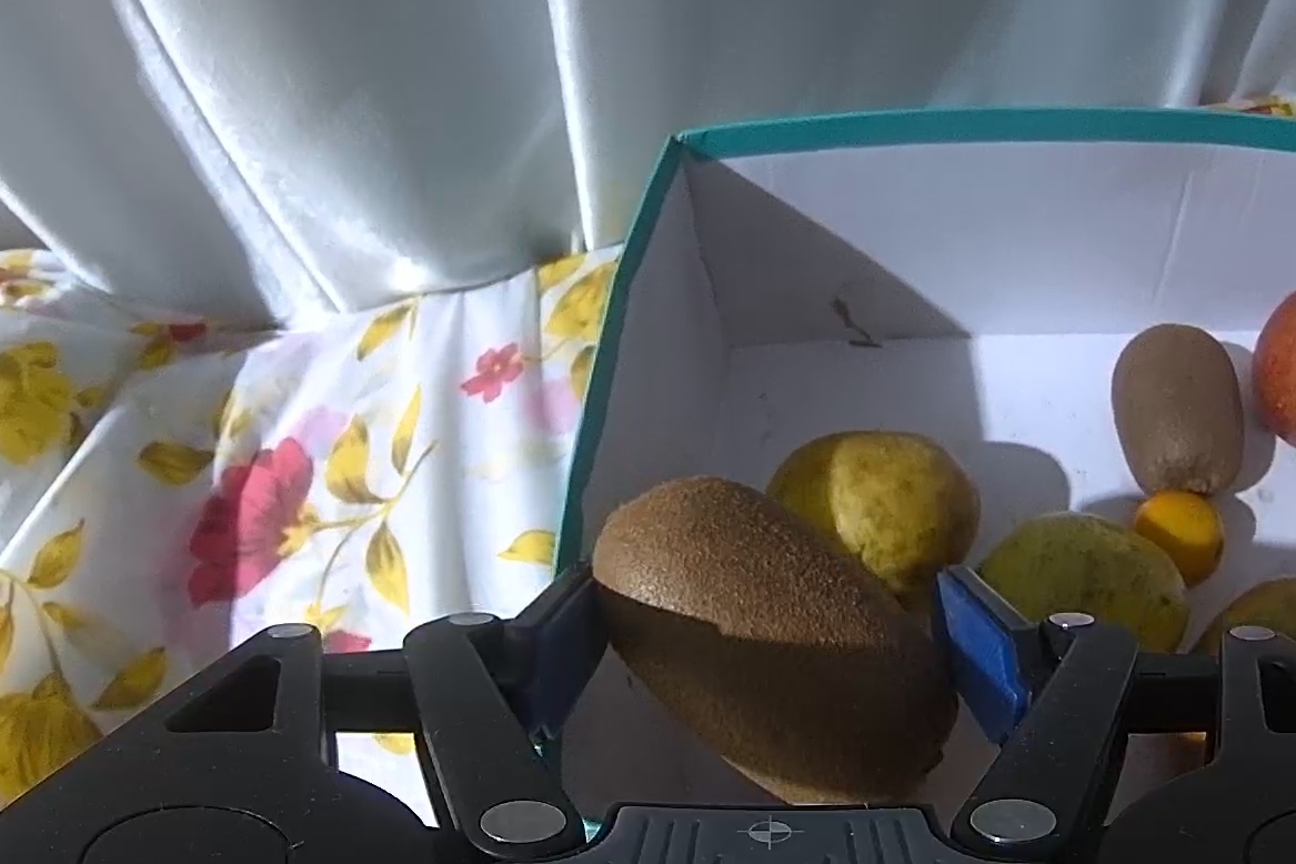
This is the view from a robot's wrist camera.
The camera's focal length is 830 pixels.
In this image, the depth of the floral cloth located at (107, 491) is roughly 10.7 inches.
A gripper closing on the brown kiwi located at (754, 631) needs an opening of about 1.5 inches.
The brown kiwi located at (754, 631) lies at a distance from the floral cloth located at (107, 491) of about 12.7 inches.
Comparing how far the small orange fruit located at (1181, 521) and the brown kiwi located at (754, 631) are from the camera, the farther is the small orange fruit.
